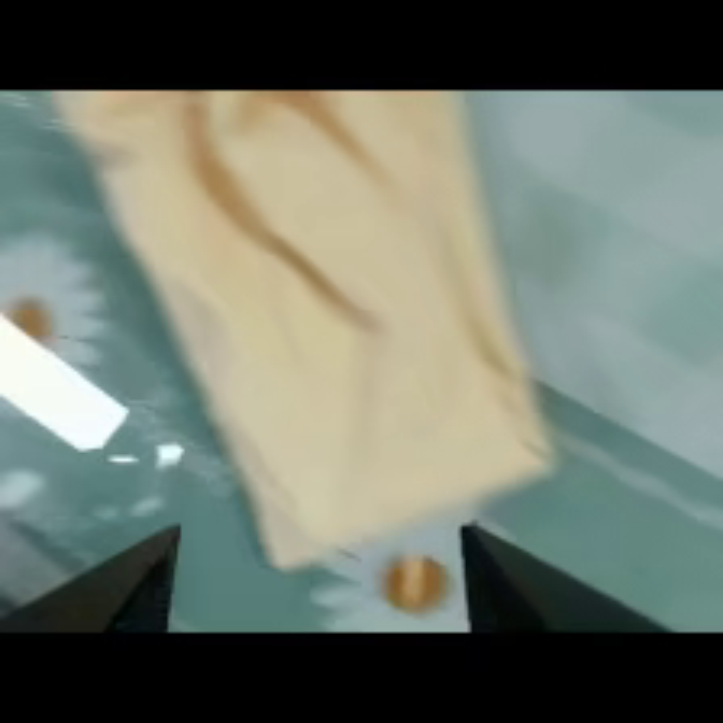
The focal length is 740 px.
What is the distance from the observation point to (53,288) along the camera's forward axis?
0.475 metres

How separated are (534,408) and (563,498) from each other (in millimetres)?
52

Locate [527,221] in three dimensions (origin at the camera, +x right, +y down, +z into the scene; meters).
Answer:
(0.098, -0.083, 0.338)

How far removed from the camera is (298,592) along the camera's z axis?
46.0 cm

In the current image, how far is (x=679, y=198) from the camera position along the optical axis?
1.011 feet

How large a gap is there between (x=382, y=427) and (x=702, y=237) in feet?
0.552

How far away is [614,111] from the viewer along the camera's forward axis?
308mm

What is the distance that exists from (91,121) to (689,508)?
1.205 feet

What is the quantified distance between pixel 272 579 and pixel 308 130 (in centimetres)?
26.7

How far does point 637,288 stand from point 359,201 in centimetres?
13.3

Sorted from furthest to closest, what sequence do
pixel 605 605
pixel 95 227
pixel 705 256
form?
pixel 95 227, pixel 705 256, pixel 605 605

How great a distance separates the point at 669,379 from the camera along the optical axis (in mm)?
336

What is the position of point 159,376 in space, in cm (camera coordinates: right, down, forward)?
(-9.6, -1.6, 46.0)

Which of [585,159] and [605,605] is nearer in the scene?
[605,605]

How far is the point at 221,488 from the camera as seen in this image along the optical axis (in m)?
0.465

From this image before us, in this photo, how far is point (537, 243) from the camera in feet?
1.114

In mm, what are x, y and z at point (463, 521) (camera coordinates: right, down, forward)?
(81, 65, 399)

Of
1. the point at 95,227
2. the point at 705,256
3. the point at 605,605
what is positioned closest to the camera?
the point at 605,605

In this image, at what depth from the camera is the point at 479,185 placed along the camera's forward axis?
34.2 cm

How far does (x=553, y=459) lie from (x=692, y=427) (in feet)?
0.208

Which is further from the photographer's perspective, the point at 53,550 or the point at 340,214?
the point at 53,550

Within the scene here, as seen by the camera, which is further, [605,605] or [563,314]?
[563,314]

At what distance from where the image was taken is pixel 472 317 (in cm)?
35.7
